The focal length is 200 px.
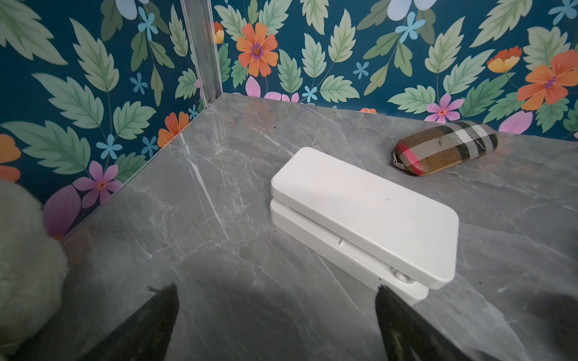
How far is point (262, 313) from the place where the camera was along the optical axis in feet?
0.51

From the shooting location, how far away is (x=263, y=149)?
0.996ft

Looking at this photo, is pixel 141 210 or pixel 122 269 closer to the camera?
pixel 122 269

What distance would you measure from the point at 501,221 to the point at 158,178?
40.2cm

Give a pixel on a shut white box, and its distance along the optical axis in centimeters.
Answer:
[359,212], 15.9 centimeters

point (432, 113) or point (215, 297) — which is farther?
point (432, 113)

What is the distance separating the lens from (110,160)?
0.927ft

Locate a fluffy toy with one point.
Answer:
(25,265)

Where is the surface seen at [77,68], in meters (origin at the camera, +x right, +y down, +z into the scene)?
(-0.233, -0.124, 0.233)

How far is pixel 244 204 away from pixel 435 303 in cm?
19.2

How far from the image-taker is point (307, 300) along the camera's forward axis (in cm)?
16.2

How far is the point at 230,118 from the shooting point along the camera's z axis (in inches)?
14.70

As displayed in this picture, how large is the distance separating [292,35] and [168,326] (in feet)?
1.39

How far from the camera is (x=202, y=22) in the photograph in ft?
1.23

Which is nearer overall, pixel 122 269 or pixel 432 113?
pixel 122 269

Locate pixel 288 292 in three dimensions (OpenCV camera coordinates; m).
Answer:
(0.008, 0.085, 0.166)

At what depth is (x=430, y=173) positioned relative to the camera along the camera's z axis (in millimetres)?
255

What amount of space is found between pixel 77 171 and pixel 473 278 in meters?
0.44

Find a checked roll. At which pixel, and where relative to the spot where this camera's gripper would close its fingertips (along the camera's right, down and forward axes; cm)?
[447, 146], offset (21.4, -9.2, 16.0)

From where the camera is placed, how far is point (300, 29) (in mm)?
359
